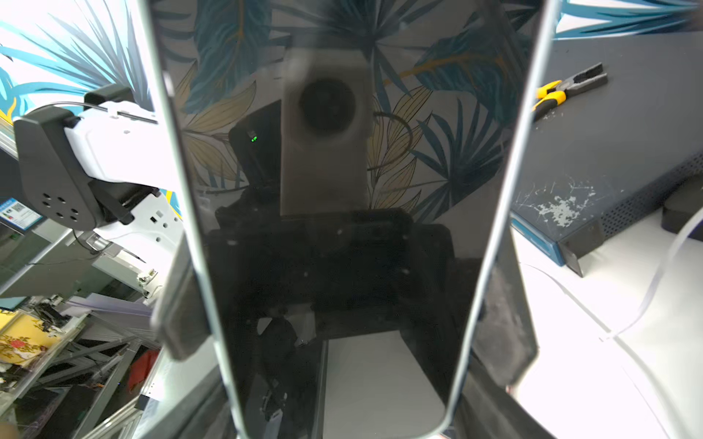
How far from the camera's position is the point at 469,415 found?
78mm

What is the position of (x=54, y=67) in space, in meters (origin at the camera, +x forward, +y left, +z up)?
(0.488, 0.578, 0.275)

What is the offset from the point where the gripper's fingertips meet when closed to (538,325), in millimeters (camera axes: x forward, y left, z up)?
(167, -205, -58)

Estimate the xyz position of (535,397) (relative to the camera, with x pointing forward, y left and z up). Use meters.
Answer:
(0.230, -0.177, -0.158)

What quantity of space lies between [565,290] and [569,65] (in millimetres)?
359

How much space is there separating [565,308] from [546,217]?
0.093 meters

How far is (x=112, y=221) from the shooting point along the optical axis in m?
0.268

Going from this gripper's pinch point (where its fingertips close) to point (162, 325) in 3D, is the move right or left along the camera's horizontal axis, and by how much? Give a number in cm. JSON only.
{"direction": "left", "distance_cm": 3.9}

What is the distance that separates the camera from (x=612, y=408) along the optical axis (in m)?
0.200

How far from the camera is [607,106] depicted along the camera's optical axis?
0.315 meters

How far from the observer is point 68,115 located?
0.202 meters

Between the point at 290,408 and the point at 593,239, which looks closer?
the point at 290,408

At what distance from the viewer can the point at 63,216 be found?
25.0 centimetres

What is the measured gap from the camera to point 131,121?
0.217m

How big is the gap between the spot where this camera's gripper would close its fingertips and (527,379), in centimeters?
25.0

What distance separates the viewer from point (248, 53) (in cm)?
4.5

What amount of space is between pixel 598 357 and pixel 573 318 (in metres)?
0.035

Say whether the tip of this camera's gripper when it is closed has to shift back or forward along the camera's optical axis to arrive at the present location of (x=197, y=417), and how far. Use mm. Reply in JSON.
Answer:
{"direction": "back", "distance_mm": 32}

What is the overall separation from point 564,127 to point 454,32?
0.415 m

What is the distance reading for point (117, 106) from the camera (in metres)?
0.228

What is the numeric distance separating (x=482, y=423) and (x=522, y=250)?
1.043 feet

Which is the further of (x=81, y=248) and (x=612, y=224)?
(x=81, y=248)

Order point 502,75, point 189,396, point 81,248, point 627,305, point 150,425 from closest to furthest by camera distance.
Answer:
point 502,75 → point 189,396 → point 627,305 → point 150,425 → point 81,248

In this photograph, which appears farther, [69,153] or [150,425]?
[150,425]

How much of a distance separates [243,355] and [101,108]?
273 mm

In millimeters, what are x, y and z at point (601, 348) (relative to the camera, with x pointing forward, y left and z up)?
(224, -234, -113)

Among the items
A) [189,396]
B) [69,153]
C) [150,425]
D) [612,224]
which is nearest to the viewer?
[189,396]
